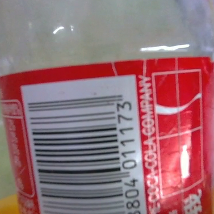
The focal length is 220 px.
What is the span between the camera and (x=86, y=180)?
2.01 inches

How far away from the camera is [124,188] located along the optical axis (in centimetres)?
5.1

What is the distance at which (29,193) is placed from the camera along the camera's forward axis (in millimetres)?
56

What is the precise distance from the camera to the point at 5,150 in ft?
0.708

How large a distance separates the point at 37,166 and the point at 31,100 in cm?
1.6

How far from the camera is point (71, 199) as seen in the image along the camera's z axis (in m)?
0.052

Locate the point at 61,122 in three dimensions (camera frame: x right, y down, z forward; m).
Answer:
(-0.010, 0.003, 0.050)

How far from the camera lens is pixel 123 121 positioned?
49 millimetres

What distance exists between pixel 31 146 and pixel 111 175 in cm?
2.0

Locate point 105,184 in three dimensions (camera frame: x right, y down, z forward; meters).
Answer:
(0.000, 0.018, 0.051)

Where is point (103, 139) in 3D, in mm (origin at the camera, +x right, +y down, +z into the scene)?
(-1, 7, 49)

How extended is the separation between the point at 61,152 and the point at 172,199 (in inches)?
1.13

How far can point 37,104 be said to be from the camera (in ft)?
0.165

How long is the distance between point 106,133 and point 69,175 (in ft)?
0.043

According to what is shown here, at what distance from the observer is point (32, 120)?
0.051 meters

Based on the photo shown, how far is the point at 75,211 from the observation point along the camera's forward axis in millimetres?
52
